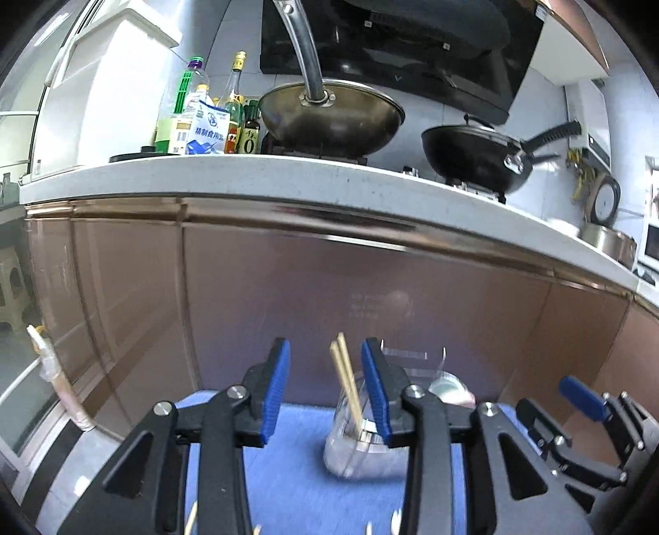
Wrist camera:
Prompt: depth of the surface at (187, 254)
Reply in plain English.
Response: Relative to the camera, the surface at (187, 254) sits at a depth of 27.7 centimetres.

Prompt: What depth would a depth sensor at the camera report for the white counter at (288, 177)? Reply in plain English.
Response: Judging by eye, the white counter at (288, 177) is 24.2 centimetres from the camera.

Prompt: Which one is more in the foreground, the shiny metal holder at (354, 449) or the black pan at (474, 157)? Reply in plain English.
Response: Between the shiny metal holder at (354, 449) and the black pan at (474, 157), the one that comes first in depth is the shiny metal holder.

Prompt: What is the distance between the camera and the blue towel at (288, 453)? Reply in plain English.
Response: The z-distance from the camera to the blue towel at (288, 453) is 27.0 centimetres.

Prompt: The surface at (358, 247) closer than the surface at (339, 151)? Answer yes or no.
Response: Yes

Prompt: From the camera, how far is the steel wok at (330, 115)? Reply in plain English.
Response: Looking through the camera, the steel wok at (330, 115) is about 38.9 centimetres away.

